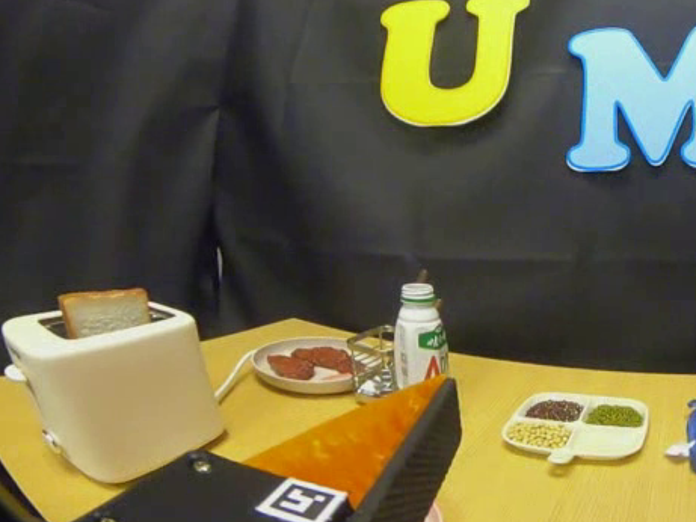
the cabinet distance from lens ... Not found
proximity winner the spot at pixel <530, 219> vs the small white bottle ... The small white bottle
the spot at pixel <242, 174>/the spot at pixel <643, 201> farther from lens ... The spot at pixel <242, 174>
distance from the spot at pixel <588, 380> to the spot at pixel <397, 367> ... 290 mm
